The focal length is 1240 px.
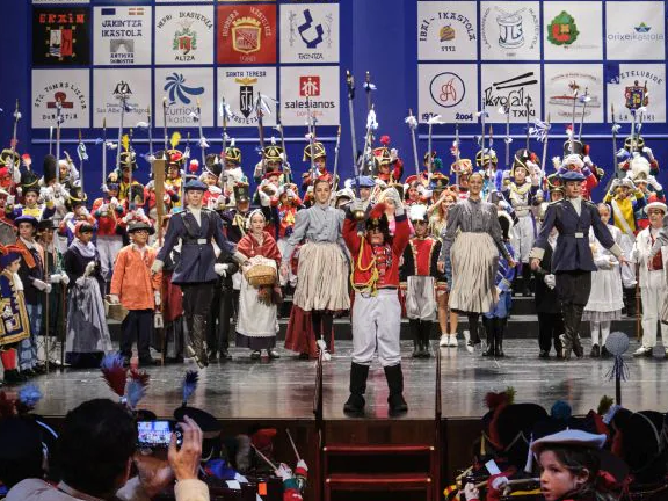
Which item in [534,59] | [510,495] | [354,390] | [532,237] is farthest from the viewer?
[534,59]

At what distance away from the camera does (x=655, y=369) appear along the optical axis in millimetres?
9321

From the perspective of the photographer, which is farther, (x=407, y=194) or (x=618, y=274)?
(x=407, y=194)

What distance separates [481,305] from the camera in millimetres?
9809

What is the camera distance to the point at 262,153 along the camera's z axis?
1380 cm

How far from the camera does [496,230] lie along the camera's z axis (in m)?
9.87

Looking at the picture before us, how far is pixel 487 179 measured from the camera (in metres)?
13.3

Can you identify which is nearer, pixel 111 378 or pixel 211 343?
pixel 111 378

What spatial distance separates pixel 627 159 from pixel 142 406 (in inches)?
293

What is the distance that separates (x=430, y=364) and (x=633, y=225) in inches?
120

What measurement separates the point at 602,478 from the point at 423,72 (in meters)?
12.8

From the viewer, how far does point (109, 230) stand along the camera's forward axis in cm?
1229

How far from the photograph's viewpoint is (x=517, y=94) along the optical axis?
1633 cm

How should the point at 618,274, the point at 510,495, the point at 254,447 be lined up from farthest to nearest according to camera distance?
the point at 618,274 → the point at 254,447 → the point at 510,495

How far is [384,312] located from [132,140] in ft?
30.6

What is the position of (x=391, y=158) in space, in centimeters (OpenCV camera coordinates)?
(62, -99, 1329)

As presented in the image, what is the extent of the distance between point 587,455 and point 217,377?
5892 mm

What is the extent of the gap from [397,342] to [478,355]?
9.21 feet

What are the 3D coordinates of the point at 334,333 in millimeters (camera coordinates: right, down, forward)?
(6, 788, 11800)

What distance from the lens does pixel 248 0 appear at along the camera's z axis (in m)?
16.4

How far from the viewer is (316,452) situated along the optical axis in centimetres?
705

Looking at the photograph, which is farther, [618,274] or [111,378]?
[618,274]

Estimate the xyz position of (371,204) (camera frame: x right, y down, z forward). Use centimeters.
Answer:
(26, -31, 850)
